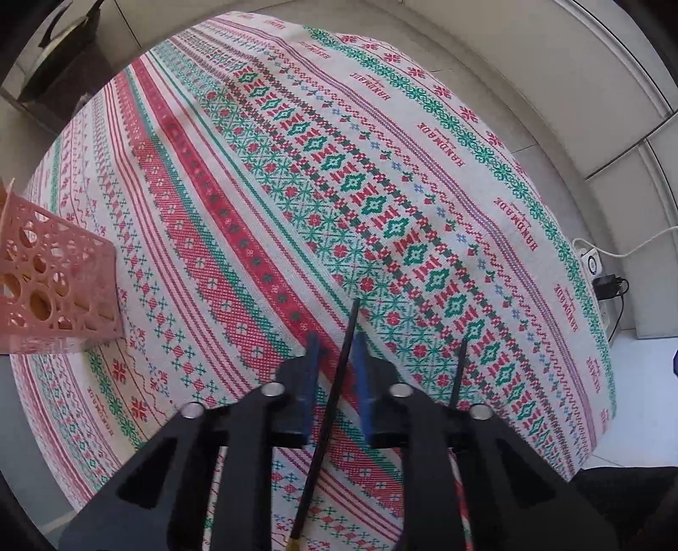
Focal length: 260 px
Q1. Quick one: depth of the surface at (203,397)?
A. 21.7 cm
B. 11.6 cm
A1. B

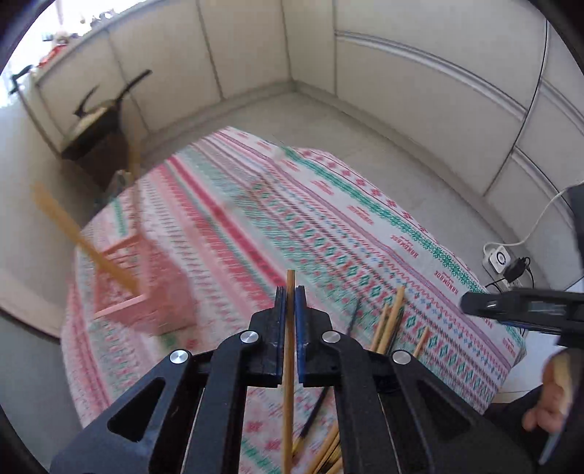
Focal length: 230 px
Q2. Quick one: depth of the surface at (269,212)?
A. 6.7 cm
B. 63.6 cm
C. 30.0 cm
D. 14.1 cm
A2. C

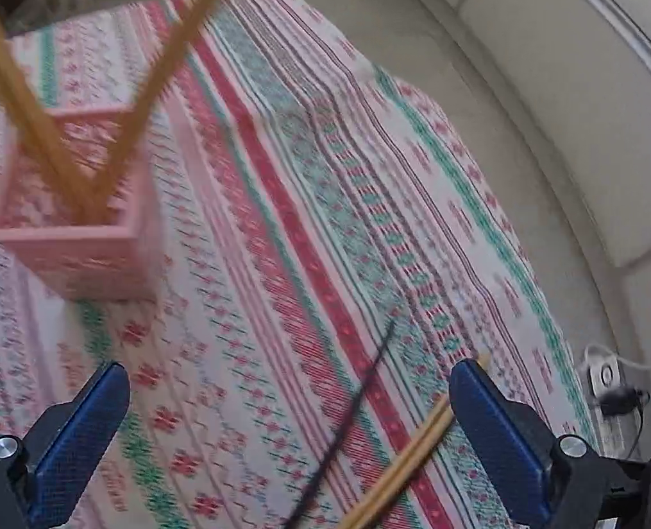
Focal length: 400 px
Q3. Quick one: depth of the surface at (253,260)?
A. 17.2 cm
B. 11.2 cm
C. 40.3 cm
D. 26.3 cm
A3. D

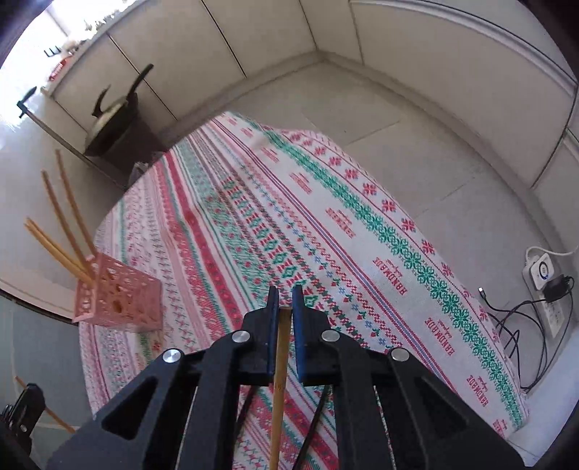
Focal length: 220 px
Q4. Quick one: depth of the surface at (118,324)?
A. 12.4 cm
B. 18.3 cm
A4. B

